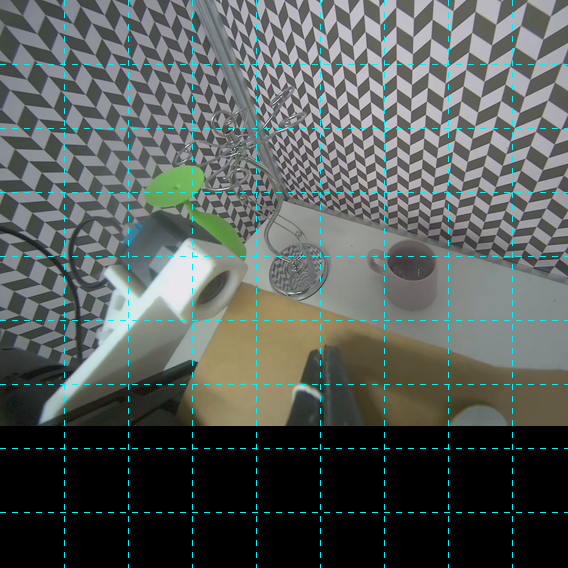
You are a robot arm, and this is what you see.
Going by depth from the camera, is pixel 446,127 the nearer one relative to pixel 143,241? Nope
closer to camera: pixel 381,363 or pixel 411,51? Pixel 381,363.
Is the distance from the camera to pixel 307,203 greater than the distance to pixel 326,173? Yep
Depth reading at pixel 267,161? Roughly 739 mm from the viewpoint.
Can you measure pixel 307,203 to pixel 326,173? Roughly 164 mm.
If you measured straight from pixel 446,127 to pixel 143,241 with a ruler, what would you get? 442 mm or so.
